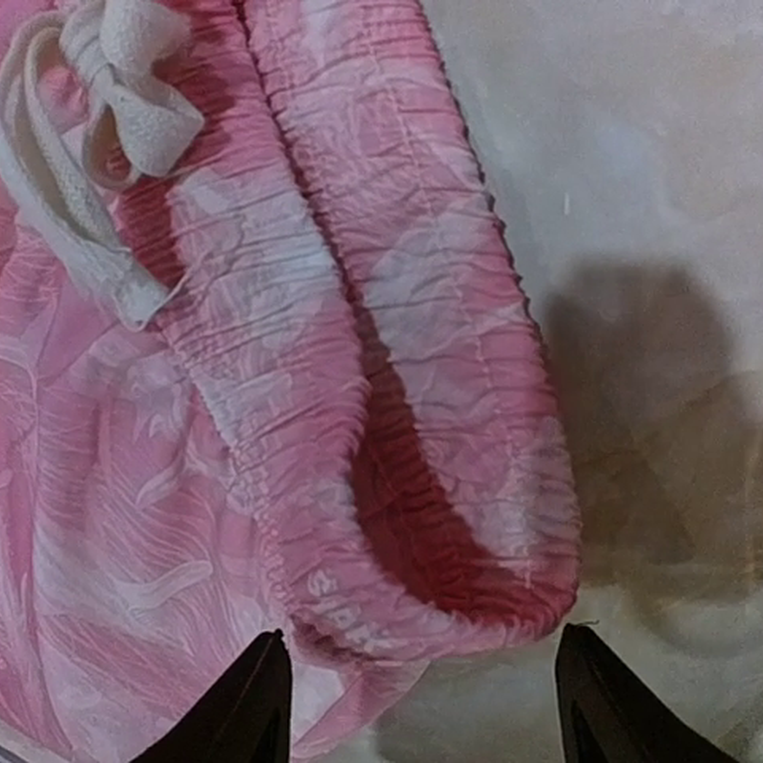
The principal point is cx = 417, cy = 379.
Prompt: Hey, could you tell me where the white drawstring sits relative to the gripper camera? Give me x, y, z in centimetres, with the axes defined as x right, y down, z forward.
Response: (-5.6, -6.2, 7.5)

